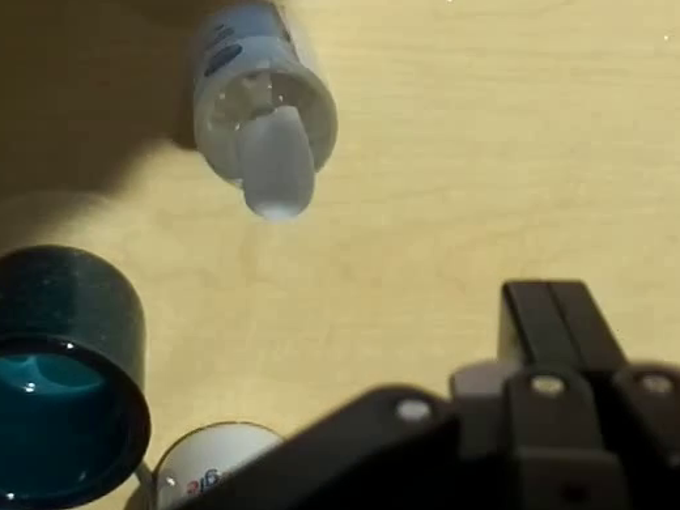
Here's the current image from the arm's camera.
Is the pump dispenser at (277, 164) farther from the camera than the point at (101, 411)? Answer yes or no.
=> No
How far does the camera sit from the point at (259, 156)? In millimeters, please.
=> The depth is 361 mm.
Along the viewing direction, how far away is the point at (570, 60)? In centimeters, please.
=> Its depth is about 50.2 cm.
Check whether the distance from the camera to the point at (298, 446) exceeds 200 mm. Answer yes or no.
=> No
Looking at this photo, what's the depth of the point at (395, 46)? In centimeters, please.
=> Approximately 48.3 cm.
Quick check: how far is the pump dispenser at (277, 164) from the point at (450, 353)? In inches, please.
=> It's about 10.6 in.
